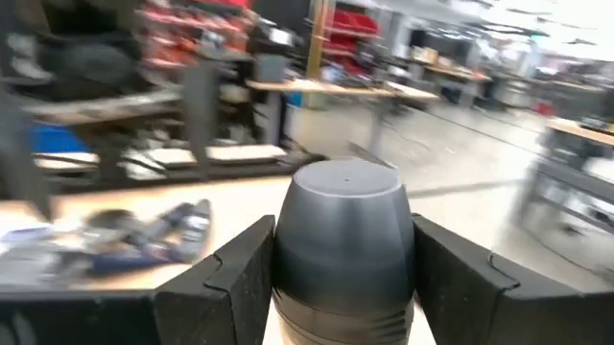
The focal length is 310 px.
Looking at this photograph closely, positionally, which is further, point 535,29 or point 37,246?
point 535,29

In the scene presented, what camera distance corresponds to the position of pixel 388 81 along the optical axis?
2910 mm

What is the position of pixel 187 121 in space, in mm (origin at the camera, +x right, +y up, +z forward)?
(-71, 31, 180)

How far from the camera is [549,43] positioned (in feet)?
14.76

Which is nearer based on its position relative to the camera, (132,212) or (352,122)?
(132,212)

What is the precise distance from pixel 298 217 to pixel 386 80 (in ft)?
10.27

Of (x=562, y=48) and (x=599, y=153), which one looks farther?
(x=562, y=48)

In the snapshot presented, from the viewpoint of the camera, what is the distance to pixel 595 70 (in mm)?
4258

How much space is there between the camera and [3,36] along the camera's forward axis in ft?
7.30

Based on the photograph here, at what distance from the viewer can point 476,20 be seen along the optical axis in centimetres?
490.9

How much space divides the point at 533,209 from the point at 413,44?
3586 millimetres

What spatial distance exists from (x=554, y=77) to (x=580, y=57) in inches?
13.81

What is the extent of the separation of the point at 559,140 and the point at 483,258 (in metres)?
2.89

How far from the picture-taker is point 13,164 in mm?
135

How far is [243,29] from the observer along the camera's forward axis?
83.75 inches

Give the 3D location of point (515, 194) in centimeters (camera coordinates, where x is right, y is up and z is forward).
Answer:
(195.0, -18.8, 289.6)

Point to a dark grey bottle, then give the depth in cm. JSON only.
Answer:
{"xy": [342, 235], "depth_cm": 7.9}

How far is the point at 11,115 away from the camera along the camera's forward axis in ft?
0.47
